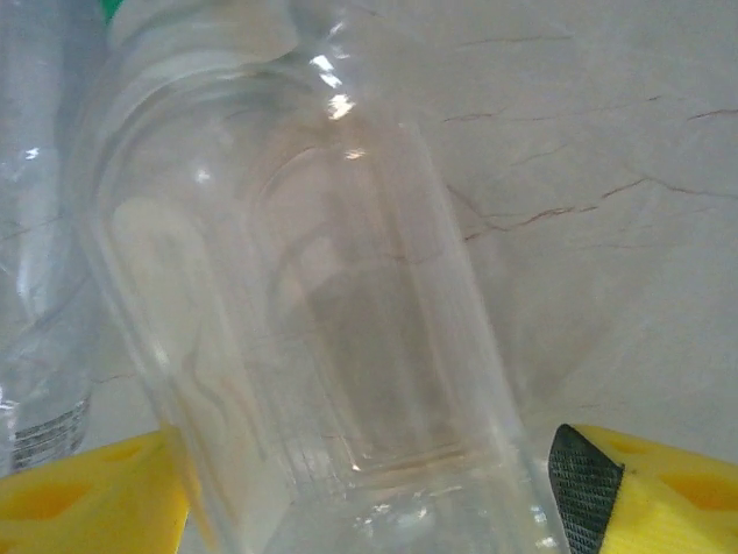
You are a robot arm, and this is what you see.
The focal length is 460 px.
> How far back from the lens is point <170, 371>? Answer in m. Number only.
0.129
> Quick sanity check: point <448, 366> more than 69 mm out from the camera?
Yep
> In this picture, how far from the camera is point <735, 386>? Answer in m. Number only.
0.105
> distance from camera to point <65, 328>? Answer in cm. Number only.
13.6
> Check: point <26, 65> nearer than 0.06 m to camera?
Nope
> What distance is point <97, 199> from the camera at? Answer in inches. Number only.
5.1
